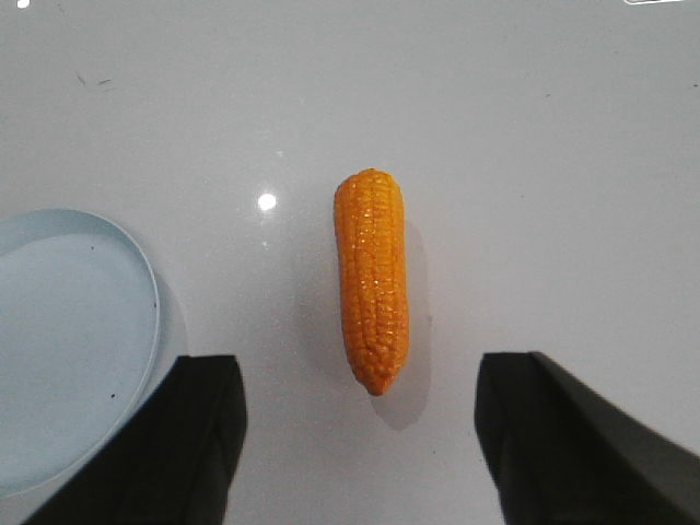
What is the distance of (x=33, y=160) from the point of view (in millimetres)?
424

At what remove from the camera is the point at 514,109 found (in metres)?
0.387

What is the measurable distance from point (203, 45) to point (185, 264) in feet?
0.644

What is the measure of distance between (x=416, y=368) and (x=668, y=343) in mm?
145

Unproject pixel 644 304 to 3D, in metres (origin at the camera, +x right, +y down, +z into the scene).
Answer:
(0.177, 0.032, 0.322)

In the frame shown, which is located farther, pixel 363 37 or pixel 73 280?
pixel 363 37

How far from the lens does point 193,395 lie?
97 mm

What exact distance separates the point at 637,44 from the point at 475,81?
0.119 m

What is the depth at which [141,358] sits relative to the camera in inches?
13.60

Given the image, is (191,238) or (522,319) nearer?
(522,319)

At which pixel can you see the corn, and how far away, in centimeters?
(372, 279), 30.5 centimeters

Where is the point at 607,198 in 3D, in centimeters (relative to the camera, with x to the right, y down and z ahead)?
(16.9, -3.3, 35.1)

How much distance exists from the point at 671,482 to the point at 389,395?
256 millimetres

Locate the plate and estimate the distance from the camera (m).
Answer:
(67, 327), 0.360 m

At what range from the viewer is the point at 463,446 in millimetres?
304

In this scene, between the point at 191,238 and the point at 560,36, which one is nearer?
the point at 191,238

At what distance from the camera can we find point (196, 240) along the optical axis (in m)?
0.377

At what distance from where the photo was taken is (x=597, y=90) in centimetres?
38.5

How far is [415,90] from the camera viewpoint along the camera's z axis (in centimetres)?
40.5
